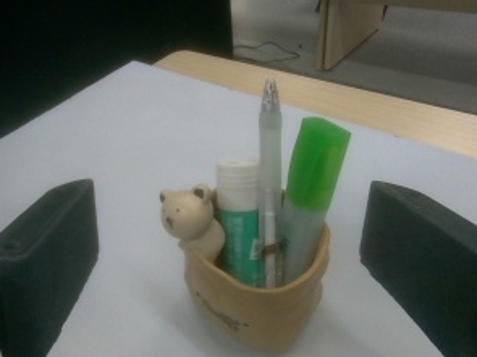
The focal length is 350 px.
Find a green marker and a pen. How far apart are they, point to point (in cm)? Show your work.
Green marker: at (322, 142), depth ≈ 15.6 cm
Pen: at (269, 115), depth ≈ 16.9 cm
Offset across the image ≈ 2.5 cm
Depth offset = 16.9 − 15.6 = 1.3 cm
Straight-line distance = √(offset across the image² + depth offset²) = √(2.5² + 1.3²) = 2.8 cm
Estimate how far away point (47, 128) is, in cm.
45.0
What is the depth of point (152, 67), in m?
0.53
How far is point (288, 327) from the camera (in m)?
0.19
